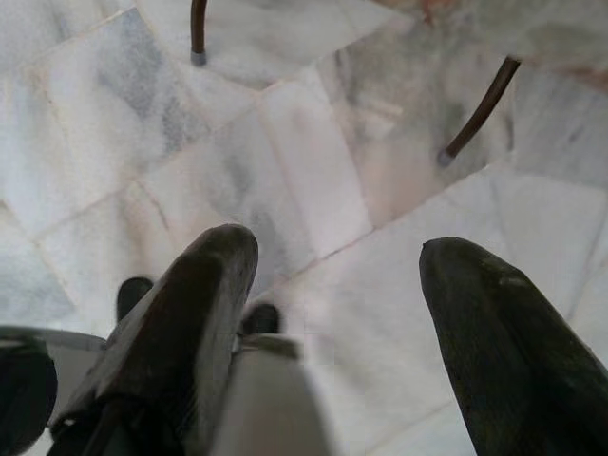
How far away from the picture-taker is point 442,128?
2.316 feet

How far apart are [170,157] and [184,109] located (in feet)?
0.284

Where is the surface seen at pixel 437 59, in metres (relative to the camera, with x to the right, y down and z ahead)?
(0.264, -0.310, 0.712)

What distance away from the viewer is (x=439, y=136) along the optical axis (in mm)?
704

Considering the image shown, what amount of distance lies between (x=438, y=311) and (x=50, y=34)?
31.14 inches

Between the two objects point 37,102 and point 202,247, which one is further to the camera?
point 37,102

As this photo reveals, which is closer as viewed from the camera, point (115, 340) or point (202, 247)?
point (115, 340)

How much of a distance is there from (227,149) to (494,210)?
0.504 meters

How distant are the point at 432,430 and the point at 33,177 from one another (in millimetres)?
808

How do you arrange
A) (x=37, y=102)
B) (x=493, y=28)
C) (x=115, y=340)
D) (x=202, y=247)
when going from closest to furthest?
1. (x=115, y=340)
2. (x=202, y=247)
3. (x=493, y=28)
4. (x=37, y=102)

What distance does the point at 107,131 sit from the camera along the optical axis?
643mm

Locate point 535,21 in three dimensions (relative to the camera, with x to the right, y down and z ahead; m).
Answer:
(0.254, -0.215, 0.400)

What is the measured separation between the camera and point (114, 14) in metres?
0.658

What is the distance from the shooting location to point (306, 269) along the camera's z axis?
26.07 inches

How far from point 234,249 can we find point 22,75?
0.749m

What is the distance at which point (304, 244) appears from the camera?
66.5 centimetres

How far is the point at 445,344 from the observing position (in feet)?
0.280

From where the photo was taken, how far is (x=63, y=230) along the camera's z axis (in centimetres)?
62.6

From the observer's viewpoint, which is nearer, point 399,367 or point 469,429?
point 469,429

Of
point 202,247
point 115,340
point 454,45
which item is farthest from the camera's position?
point 454,45

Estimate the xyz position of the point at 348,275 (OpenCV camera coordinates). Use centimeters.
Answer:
(8.8, 9.2, 66.9)

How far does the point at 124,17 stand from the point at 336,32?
372 millimetres

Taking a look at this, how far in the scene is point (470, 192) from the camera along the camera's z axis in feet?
2.315
